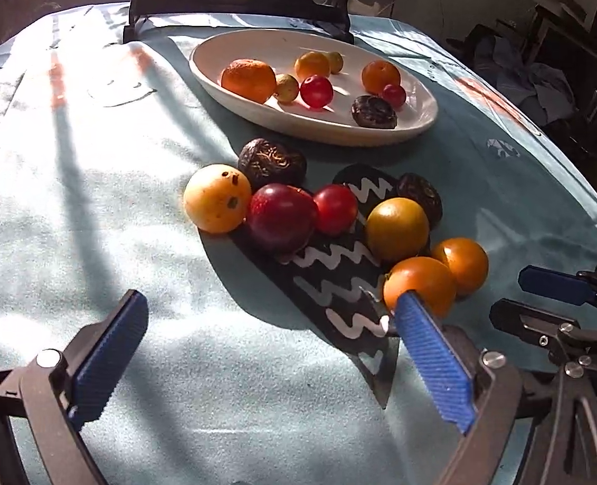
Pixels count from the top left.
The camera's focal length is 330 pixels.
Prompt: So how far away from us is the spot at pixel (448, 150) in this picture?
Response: 29.9 cm

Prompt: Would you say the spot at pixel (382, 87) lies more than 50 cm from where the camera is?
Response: no

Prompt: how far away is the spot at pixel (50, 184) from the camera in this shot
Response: 17.0 cm

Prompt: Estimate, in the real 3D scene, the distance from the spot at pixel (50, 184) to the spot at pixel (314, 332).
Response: 19.3 cm

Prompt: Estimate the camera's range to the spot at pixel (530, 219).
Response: 25.8 cm

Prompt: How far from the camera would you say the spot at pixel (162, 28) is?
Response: 38.2 cm

